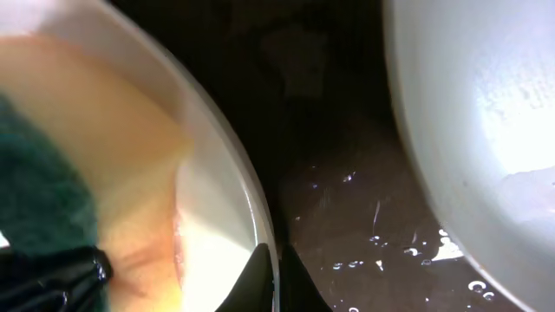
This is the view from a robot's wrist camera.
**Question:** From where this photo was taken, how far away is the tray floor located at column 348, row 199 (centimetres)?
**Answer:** 8.8 centimetres.

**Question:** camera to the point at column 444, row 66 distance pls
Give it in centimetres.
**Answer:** 6.8 centimetres.

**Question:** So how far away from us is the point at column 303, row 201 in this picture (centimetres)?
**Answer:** 9.1 centimetres.

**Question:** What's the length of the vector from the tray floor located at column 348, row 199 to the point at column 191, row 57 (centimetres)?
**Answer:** 6.3 centimetres.

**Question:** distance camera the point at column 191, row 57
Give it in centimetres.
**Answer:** 7.8 centimetres.

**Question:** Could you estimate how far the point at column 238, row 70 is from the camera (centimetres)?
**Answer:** 8.1 centimetres.

